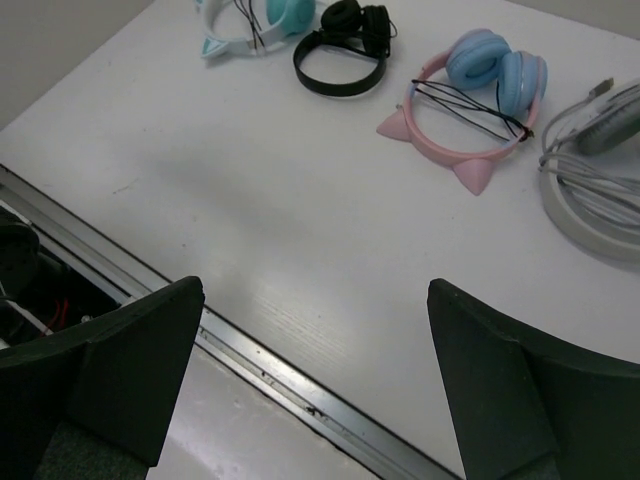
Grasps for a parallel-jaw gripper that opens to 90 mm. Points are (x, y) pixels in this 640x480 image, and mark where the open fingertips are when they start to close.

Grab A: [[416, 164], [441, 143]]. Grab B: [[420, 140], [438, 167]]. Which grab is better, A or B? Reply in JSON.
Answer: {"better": "A", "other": "finger_hits_object"}

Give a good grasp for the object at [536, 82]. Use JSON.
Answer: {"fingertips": [[403, 84], [438, 100]]}

